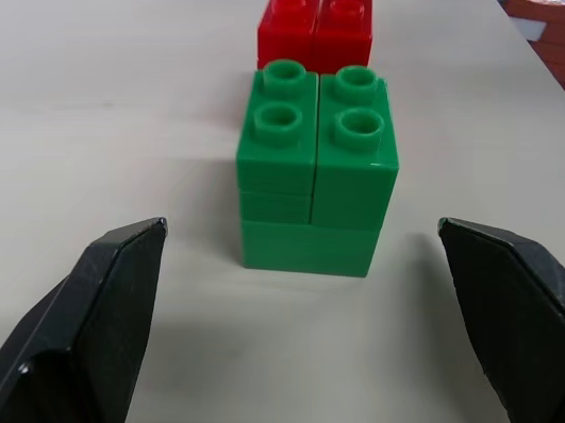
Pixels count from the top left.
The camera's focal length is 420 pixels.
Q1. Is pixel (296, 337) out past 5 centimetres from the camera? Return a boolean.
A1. true

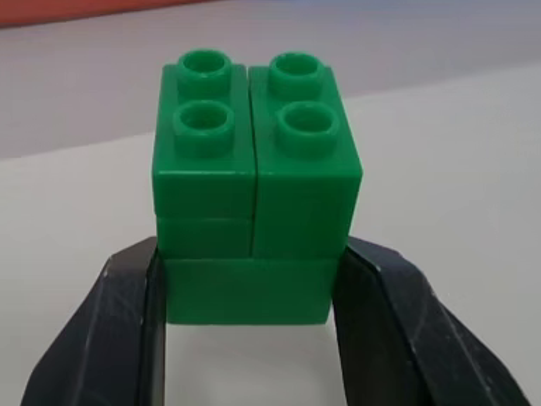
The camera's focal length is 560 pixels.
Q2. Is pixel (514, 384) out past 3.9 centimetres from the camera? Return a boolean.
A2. true

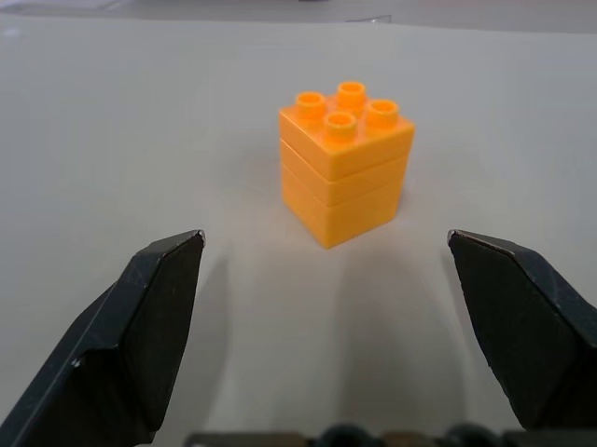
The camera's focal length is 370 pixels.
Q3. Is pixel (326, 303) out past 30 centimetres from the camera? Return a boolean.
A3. false

